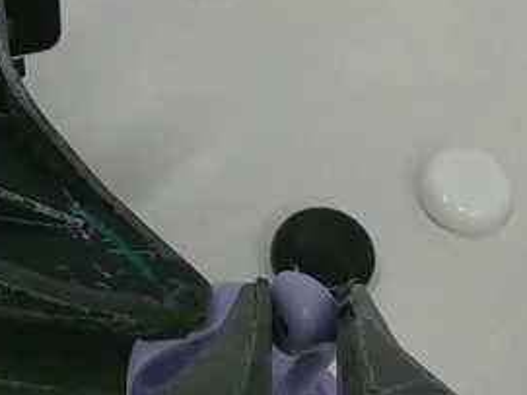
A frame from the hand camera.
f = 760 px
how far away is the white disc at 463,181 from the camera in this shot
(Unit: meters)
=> Approx. 0.388 meters
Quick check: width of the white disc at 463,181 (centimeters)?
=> Approx. 4.8 centimeters
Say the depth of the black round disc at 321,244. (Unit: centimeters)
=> Approx. 34.9 centimeters
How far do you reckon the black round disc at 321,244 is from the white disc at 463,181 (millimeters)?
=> Approx. 88 millimeters
